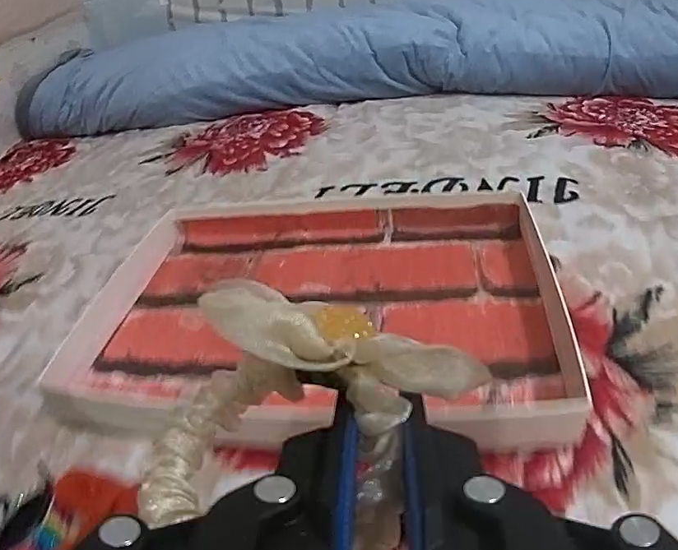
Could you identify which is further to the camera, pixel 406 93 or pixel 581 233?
pixel 406 93

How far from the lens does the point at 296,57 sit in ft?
2.69

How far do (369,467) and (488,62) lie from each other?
2.501ft

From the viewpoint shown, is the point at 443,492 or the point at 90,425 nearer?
the point at 443,492

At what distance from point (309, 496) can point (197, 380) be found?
0.26 m

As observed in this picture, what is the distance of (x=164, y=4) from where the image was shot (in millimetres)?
1215

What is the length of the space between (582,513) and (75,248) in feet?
1.83

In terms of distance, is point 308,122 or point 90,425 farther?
point 308,122

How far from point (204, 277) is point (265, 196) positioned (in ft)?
0.53

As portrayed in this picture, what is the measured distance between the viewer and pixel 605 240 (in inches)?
15.19

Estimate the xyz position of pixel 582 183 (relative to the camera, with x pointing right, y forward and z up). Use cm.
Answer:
(24.6, 46.7, 9.2)

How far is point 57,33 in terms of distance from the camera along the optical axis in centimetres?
110.2

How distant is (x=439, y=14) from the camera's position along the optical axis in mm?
793

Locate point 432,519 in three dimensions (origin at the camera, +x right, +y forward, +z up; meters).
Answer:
(0.014, 0.073, -0.039)

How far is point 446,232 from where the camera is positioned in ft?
1.42

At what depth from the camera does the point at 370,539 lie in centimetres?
10.4

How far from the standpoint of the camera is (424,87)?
78.8 centimetres
